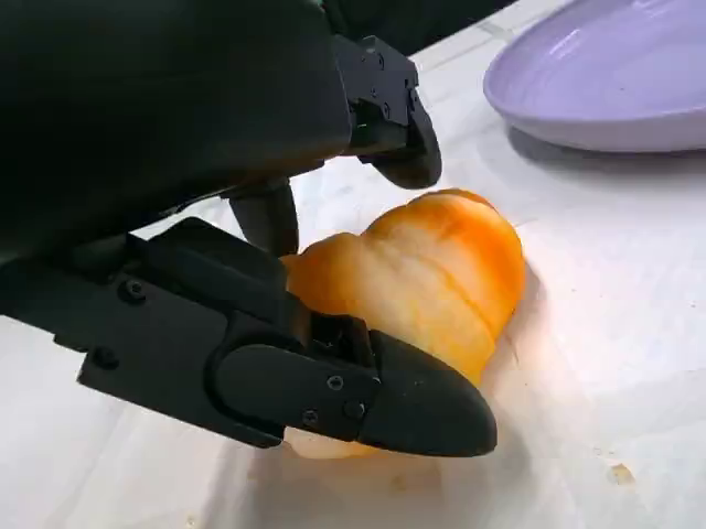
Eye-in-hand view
1. Any idea how far point <505, 430> is from the lavender plate @ <618, 76> in inches? Roughly is fine.
8 inches
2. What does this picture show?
A black robotic gripper is positioned around a golden-brown bread roll on a white surface, with part of a lavender plate nearby.
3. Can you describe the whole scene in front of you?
My dark gripper reaches in from the left, with its fingers around a piece of bread that is golden orange and pale in places. The bread is over a white covered surface with a few crumbs or small stains on it. A light purple plate is partly visible at the upper right, and the background at the top is dark.
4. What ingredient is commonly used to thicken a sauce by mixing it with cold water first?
Cornstarch
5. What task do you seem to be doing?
I seem to be picking up a bread roll, or setting it down.
6. Which is farther out, point <541, 433> or point <528, 277>?
Looks like point <528, 277>.
7. Tell me by how much the lavender plate @ <618, 76> is farther from the camera than point <560, 410>. Use inches. Roughly is fine.
Around 4 inches deeper.
